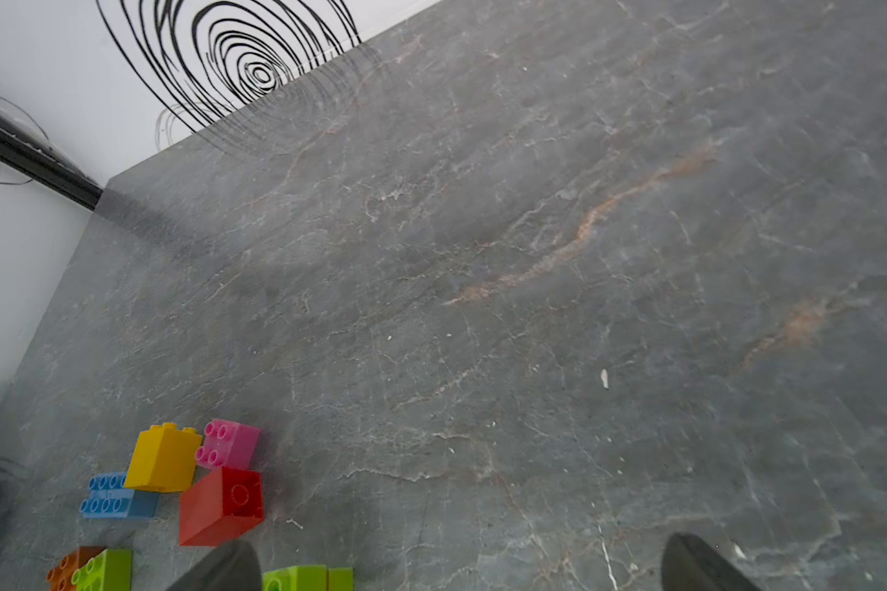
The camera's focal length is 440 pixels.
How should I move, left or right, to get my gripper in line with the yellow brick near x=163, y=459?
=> left
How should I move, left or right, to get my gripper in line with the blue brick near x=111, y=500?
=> left
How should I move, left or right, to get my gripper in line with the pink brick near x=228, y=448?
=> left
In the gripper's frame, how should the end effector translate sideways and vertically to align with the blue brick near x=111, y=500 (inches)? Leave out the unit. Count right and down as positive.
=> (-10.7, 7.2)
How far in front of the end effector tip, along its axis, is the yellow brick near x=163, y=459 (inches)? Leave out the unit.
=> 6.9
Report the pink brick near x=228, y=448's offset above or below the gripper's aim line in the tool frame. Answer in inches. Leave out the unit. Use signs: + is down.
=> 5.0
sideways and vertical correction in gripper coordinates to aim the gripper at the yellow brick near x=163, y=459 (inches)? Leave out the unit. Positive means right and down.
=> (-8.7, 5.8)
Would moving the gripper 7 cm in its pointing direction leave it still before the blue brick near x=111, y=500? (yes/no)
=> Yes.
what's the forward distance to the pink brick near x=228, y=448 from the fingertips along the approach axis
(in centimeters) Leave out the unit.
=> 16.6
